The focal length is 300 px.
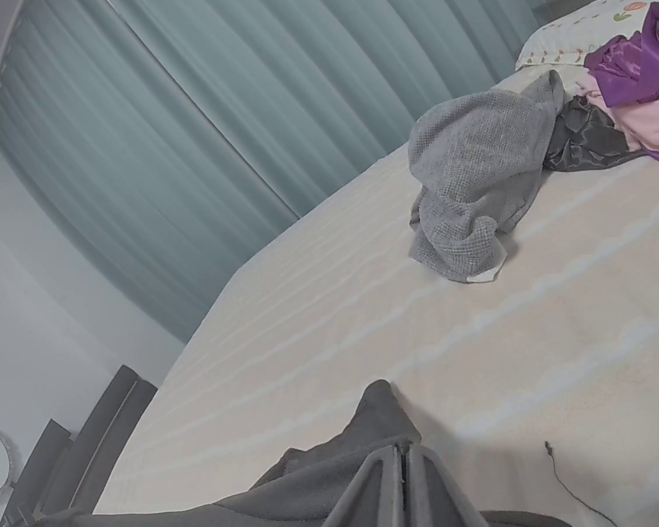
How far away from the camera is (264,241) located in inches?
70.53

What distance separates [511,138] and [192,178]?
1.74 metres

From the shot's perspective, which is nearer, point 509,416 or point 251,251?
point 509,416

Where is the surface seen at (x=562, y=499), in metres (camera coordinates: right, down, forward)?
(0.104, 0.110, 0.087)

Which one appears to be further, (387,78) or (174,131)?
(174,131)

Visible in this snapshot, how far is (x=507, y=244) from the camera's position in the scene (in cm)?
25.4

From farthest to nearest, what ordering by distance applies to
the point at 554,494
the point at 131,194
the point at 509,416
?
the point at 131,194 → the point at 509,416 → the point at 554,494

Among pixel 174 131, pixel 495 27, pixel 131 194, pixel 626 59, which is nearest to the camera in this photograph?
pixel 626 59

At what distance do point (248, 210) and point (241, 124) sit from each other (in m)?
0.46

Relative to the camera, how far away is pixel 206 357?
735 millimetres

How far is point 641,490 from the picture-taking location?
62mm

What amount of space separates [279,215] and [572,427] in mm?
1661

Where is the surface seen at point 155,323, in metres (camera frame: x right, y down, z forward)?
(-1.485, 0.464, 2.423)

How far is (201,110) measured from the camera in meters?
1.46

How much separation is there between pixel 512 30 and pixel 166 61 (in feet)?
5.43

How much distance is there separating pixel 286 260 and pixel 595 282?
0.78 metres

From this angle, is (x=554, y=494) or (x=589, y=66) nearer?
(x=554, y=494)

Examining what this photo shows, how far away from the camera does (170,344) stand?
2434 millimetres

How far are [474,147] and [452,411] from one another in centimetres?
24.6

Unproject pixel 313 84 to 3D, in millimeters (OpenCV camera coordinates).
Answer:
(-101, -818, 1310)

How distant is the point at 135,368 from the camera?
212.1 cm

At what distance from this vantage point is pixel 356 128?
4.503 feet

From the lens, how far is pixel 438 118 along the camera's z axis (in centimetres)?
30.5
